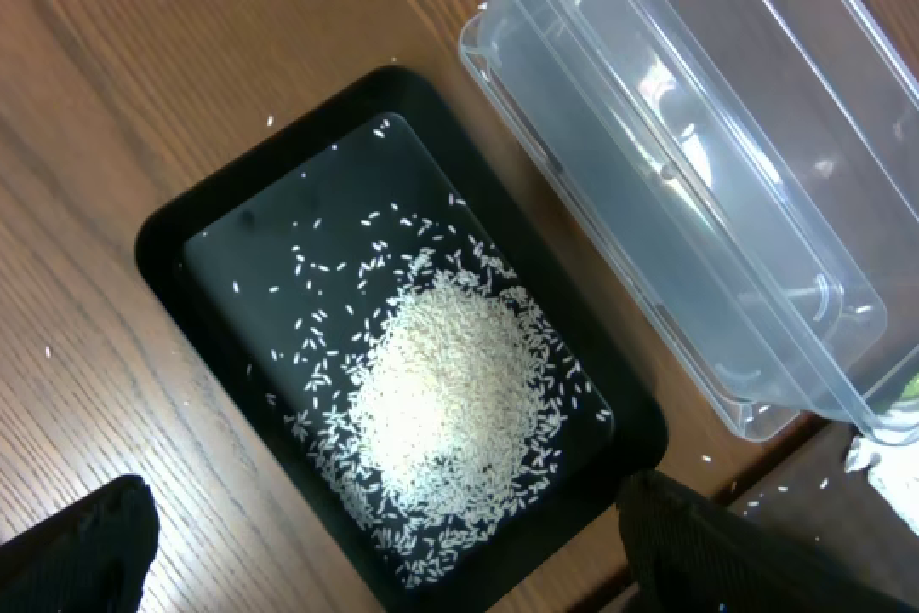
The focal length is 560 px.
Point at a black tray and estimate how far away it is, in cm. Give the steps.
Location: (419, 167)
Opposite edges: (261, 144), (551, 552)
Apparent size = sqrt((551 - 261)^2 + (552 - 144)^2) = 501 px
Real size ≈ 28.8 cm
Distance = focal length * real size / apparent size = 560 * 28.8 / 501 = 32.2 cm
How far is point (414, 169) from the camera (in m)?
0.338
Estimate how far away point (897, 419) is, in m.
0.331
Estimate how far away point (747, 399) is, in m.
0.338
